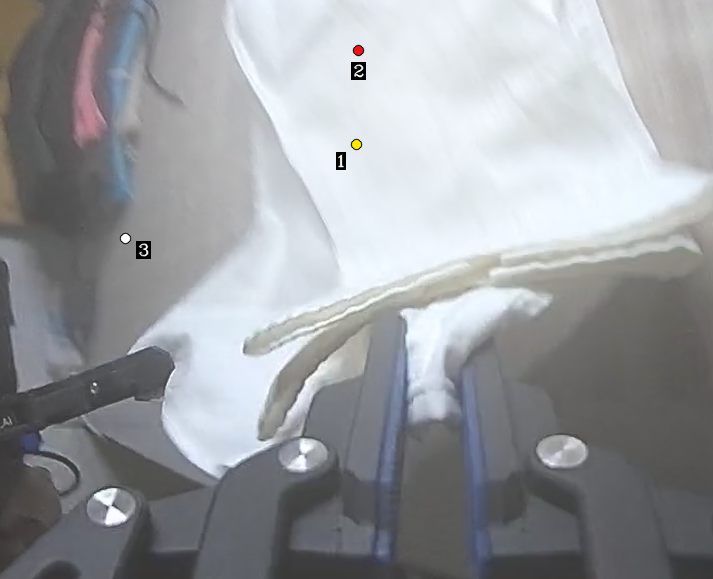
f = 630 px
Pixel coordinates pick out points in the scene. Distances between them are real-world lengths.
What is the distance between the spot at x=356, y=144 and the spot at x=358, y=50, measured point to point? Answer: 4.7 cm
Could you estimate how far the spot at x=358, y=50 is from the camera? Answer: 28.1 cm
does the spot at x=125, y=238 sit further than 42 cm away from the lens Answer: yes
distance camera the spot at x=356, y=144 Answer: 27.6 cm
